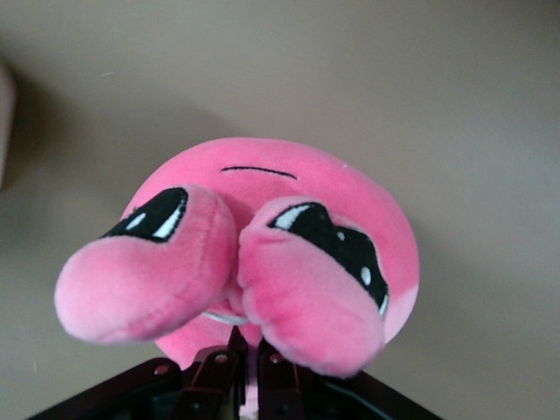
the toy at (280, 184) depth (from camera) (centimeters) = 13.6
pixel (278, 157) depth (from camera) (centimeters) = 15.5
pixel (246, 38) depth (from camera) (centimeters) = 35.6
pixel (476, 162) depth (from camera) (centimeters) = 37.8
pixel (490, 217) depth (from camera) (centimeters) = 39.6
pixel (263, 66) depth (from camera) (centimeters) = 36.4
